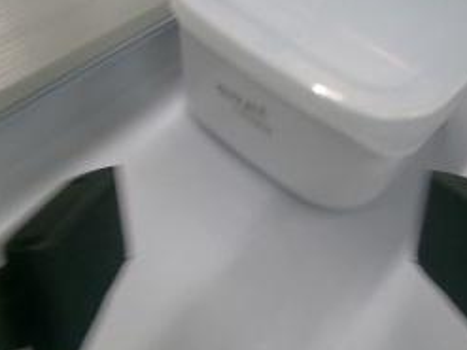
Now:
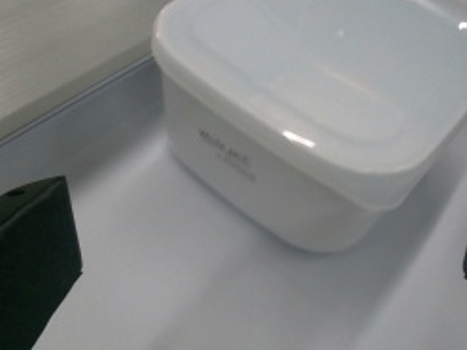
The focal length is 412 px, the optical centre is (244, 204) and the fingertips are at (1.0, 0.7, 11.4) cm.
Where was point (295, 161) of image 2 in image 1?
[313, 110]
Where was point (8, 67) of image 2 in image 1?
[31, 28]
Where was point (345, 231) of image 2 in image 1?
[362, 184]
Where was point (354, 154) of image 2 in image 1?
[373, 100]
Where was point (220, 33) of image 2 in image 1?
out of view
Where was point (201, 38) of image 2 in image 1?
out of view
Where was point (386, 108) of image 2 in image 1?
[406, 58]
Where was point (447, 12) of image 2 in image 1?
out of view
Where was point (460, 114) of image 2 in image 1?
out of view
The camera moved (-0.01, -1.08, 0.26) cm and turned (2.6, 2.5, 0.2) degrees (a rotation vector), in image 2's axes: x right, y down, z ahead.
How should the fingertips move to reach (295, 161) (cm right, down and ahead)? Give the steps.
In image 1: (313, 110)
Lens distortion: small
Without the rotation = (313, 110) rotated by (-2.6, -2.5, -0.2) degrees = (294, 130)
Parallax in y = 130 - 161 = -31 px
Pixels from centre = 130 - 204 = -74 px
Depth = (focal length * move down - pixels from centre * move ahead) / parallax = (412 * (-1.08) - (-74) * 0.26) / (-31) = (-444.96 - (-19.24)) / (-31) = -425.72 / (-31) = 13.7 cm
Right of the camera = (x - centre x) * depth / focal length = (295 - 244) * 13.7 / 412 = 1.7 cm
Down from the camera = (y - centre y) * depth / focal length = (161 - 204) * 13.7 / 412 = -1.4 cm
From the fingertips = (right, down, depth) - fingertips = (1.7, -1.4, 13.7) - (1.0, 0.7, 11.4) = (0.7, -2.1, 2.3) cm
Is that point where the fingertips would close? no
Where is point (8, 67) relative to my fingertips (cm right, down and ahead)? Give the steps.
In image 1: (31, 28)
Lens distortion: small
Without the rotation = (31, 28) rotated by (-2.6, -2.5, -0.2) degrees = (11, 47)
Parallax in y = 47 - 67 = -20 px
Pixels from centre = 47 - 204 = -157 px
Depth = (focal length * move down - pixels from centre * move ahead) / parallax = (412 * (-1.08) - (-157) * 0.26) / (-20) = (-444.96 - (-40.82)) / (-20) = -404.14 / (-20) = 20.2 cm
Right of the camera ≈ -11.7 cm
Down from the camera ≈ -6.8 cm
From the fingertips = (right, down, depth) - fingertips = (-11.7, -6.8, 20.2) - (1.0, 0.7, 11.4) = (-12.7, -7.5, 8.8) cm
Is that point where the fingertips would close? no
